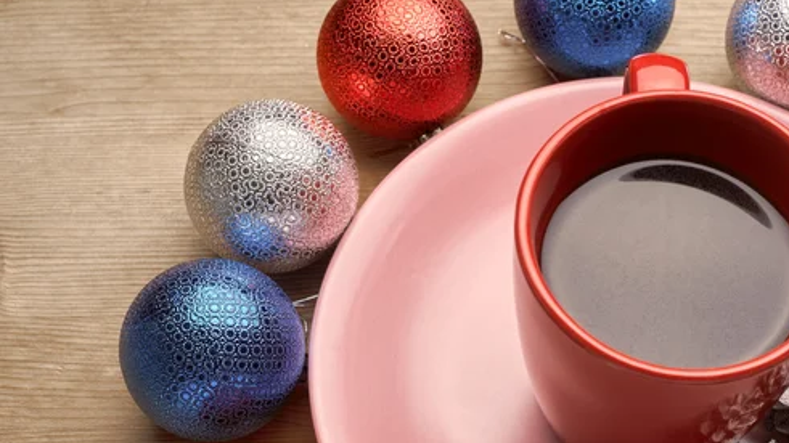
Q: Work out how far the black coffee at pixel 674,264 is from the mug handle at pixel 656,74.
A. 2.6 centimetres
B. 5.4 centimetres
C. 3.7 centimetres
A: B. 5.4 centimetres
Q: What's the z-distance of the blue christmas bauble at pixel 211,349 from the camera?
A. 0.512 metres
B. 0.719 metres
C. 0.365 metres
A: A. 0.512 metres
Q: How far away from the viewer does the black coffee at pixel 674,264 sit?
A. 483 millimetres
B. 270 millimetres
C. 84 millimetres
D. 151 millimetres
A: A. 483 millimetres
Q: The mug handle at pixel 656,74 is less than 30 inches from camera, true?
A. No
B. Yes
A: B. Yes
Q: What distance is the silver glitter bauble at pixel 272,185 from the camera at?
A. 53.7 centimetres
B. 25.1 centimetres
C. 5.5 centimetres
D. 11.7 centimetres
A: A. 53.7 centimetres
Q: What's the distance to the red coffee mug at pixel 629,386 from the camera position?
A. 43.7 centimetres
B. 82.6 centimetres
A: A. 43.7 centimetres
